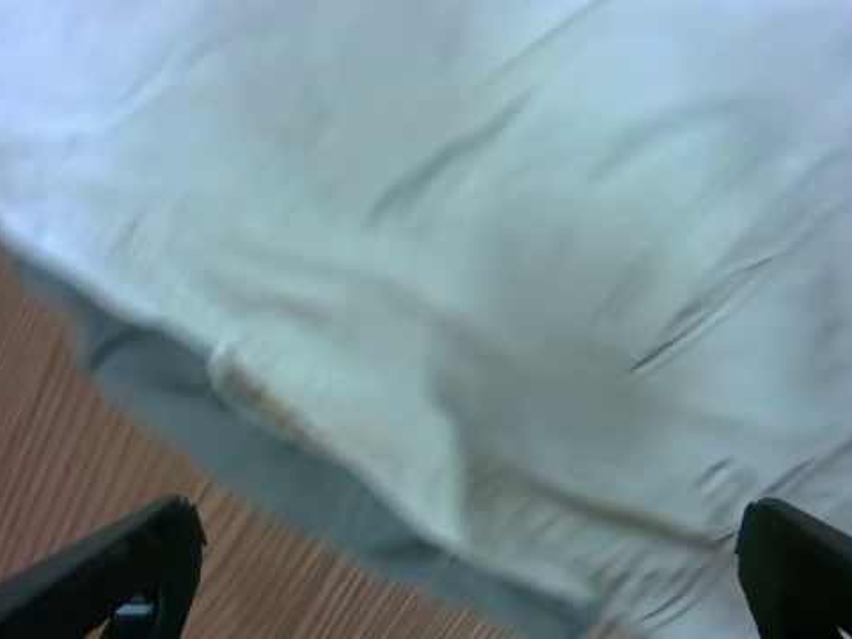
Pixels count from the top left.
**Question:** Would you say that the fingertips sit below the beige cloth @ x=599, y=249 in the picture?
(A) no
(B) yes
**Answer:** B

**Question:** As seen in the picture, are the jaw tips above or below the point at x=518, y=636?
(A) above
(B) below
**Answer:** A

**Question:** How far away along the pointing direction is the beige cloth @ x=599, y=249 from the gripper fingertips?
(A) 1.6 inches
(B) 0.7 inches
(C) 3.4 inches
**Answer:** C

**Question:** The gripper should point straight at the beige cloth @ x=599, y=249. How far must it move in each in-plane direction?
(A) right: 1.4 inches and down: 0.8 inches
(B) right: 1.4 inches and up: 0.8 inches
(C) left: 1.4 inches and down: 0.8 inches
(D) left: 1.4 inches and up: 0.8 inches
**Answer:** B

